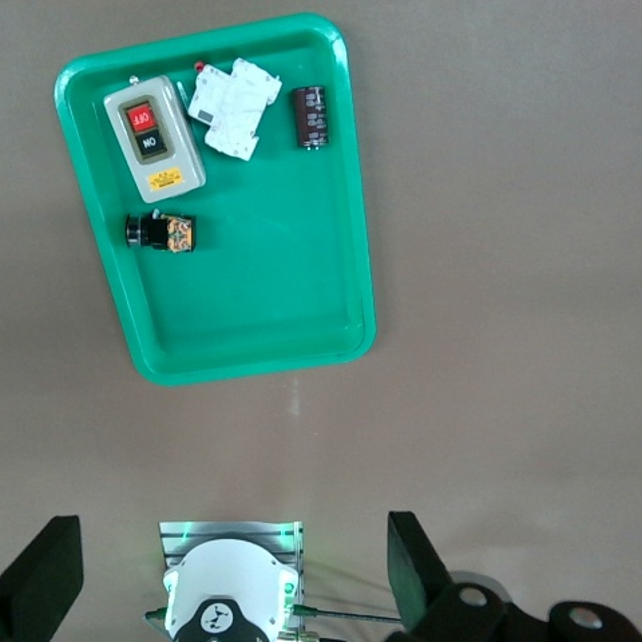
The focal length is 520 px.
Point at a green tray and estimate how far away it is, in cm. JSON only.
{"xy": [270, 294], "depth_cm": 55.8}
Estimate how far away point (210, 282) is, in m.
0.553
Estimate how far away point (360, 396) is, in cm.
60.8
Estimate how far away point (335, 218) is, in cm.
52.2
